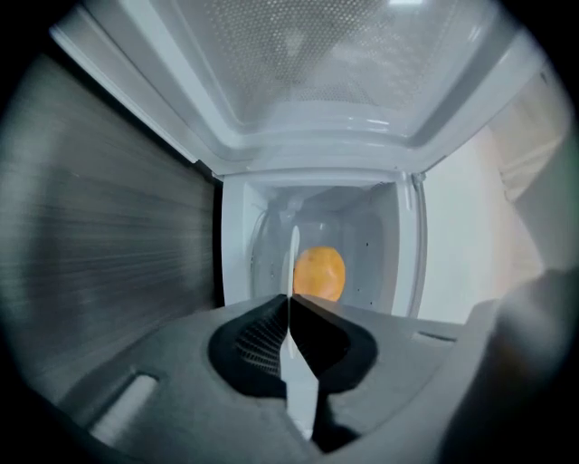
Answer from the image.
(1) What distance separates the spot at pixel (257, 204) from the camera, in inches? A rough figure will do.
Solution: Roughly 8 inches from the viewpoint.
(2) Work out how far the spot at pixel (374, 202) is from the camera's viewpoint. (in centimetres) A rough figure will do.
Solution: About 18 centimetres.
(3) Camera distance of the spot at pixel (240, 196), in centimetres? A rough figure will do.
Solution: About 15 centimetres from the camera.
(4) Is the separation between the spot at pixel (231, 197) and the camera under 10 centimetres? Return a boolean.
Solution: false
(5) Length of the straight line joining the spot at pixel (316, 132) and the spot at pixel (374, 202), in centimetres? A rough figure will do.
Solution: Somewhere around 15 centimetres.
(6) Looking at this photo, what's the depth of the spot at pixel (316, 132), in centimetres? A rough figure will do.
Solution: It's roughly 9 centimetres from the lens.
